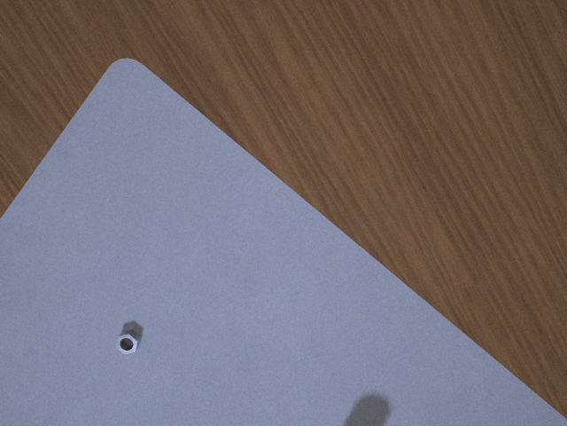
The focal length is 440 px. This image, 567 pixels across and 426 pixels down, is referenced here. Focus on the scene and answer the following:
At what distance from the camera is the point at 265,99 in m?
0.255

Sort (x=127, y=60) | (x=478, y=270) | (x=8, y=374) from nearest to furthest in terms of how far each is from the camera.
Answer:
(x=127, y=60)
(x=478, y=270)
(x=8, y=374)

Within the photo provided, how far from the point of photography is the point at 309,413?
295 mm

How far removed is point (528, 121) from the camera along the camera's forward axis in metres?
0.254

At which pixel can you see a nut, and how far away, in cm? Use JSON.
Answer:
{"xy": [124, 345], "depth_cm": 28.4}

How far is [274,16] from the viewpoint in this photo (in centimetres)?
24.5

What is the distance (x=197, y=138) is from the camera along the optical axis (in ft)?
0.852

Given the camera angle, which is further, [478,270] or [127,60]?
[478,270]

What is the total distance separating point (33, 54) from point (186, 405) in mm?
237

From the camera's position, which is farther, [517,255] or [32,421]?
[32,421]

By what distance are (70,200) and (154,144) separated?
0.063 m

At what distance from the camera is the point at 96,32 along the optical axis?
249mm

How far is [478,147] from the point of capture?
0.258 meters

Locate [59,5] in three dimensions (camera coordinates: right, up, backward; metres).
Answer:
(-0.125, 0.116, -0.246)

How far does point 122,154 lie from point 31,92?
6.2 centimetres

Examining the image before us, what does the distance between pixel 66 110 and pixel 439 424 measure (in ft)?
1.014

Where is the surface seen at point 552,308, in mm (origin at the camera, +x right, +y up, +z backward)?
(169, -60, -277)

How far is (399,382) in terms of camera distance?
0.950ft
